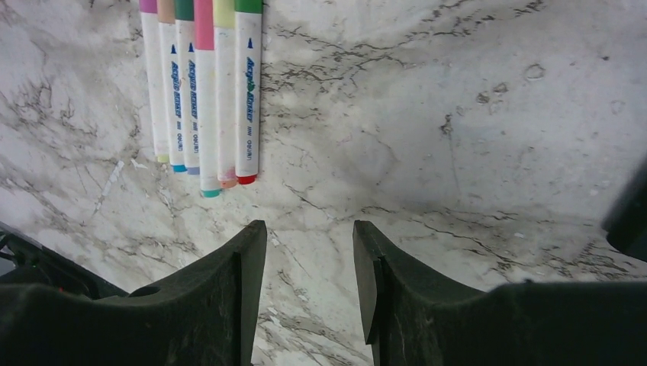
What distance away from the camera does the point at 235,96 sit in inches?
6.93

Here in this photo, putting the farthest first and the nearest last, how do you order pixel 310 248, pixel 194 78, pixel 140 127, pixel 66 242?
pixel 66 242 → pixel 140 127 → pixel 310 248 → pixel 194 78

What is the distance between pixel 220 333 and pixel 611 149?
0.143 metres

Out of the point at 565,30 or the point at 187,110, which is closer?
the point at 565,30

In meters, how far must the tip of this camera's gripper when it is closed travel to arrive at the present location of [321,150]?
0.044

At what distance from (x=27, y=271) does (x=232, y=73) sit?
44.9 cm

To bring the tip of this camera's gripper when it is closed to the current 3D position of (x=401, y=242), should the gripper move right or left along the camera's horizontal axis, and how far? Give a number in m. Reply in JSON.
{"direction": "right", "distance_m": 0.047}

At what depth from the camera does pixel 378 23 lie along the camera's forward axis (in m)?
0.136

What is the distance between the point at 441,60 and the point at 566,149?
2.28 inches

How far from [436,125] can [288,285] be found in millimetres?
151

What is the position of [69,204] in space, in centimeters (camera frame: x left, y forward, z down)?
(26.9, 34.4, 2.1)

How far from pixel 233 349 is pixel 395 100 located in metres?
0.114

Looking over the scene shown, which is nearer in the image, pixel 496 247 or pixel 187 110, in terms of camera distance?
pixel 496 247

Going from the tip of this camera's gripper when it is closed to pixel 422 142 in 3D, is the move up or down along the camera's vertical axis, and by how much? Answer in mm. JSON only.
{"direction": "up", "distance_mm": 37}

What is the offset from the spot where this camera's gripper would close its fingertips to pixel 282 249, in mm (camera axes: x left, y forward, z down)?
(22, 70, 24)

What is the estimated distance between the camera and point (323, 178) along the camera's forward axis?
18.1 centimetres

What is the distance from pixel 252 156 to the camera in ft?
0.621

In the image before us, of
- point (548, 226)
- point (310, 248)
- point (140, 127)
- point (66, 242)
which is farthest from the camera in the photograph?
point (66, 242)

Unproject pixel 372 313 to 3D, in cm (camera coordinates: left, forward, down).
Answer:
(-1.4, 10.2, 4.0)

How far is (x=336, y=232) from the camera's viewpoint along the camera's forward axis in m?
0.192

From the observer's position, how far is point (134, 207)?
28.5 cm

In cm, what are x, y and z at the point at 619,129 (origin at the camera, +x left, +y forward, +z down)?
(-10.3, 11.4, -2.0)

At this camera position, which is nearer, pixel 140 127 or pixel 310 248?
pixel 310 248

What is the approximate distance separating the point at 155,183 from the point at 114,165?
4.8 centimetres

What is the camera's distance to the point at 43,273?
42.7 cm

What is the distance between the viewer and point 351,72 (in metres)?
0.150

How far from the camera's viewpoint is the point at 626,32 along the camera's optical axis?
104mm
